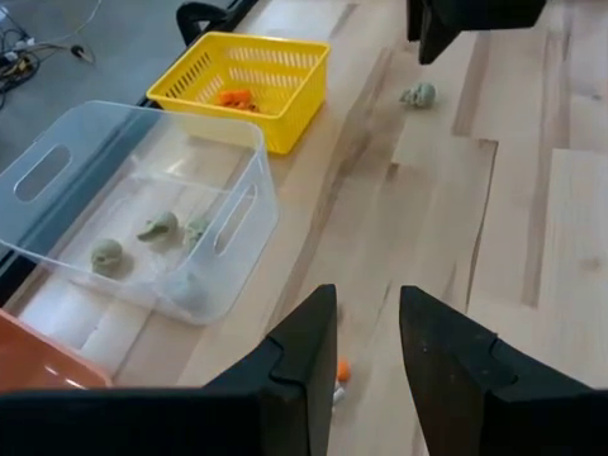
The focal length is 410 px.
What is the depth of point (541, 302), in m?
0.27
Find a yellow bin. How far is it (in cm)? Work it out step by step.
Location: (231, 62)
Edges: (185, 52), (319, 106)
Size in the image = √((319 - 185)² + (106 - 52)²) = 144 px
True size ≈ 15.5 cm
Distance = focal length × true size / size in the image = 410 × 15.5 / 144 = 44.1 cm
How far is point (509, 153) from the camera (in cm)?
35.3
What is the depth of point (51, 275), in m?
0.35
